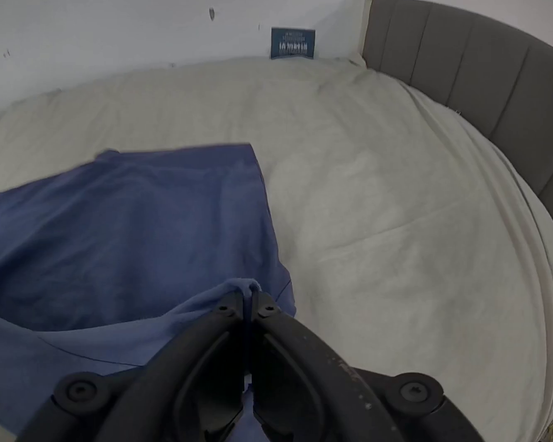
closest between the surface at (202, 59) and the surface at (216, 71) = the surface at (216, 71)
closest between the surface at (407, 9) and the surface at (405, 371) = the surface at (405, 371)
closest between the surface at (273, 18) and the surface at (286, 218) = the surface at (286, 218)
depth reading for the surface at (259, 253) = 8.1 inches
